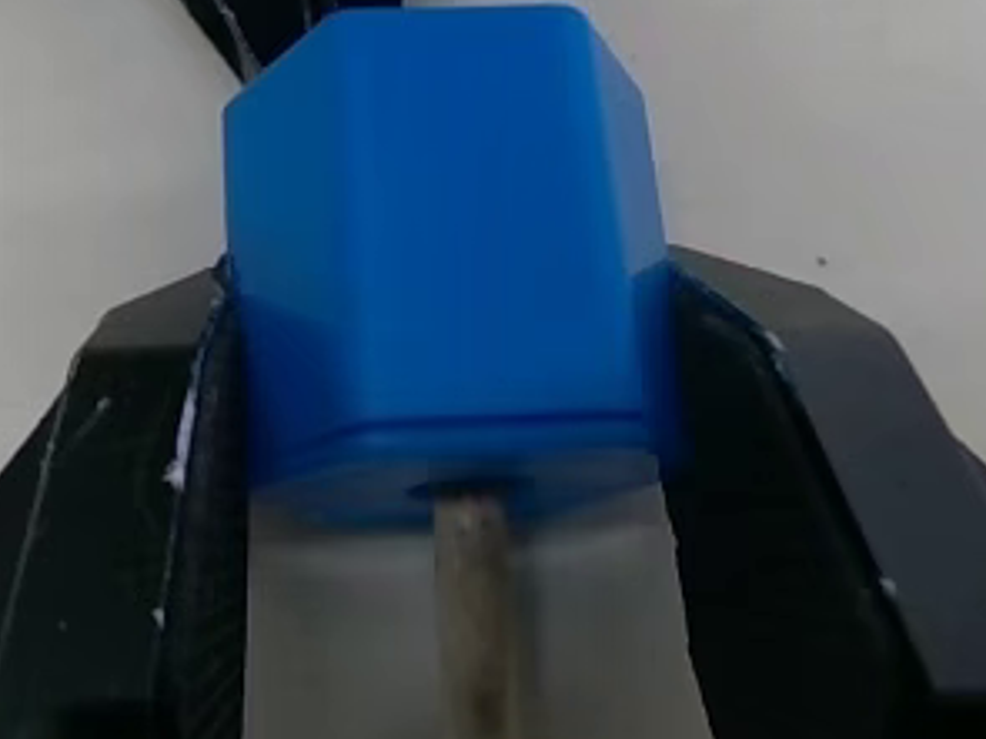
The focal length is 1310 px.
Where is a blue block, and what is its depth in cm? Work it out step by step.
Pixel: (442, 215)
Opposite edges: (233, 275), (667, 251)
Apparent span = √((667 - 233)² + (275 - 251)²) = 435 px
Real span ≈ 3.0 cm
Depth = focal length · real span / apparent span = 1310 · 3.0 / 435 = 9.0 cm
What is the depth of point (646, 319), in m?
0.082
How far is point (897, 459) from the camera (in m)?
0.065
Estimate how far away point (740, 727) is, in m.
0.075
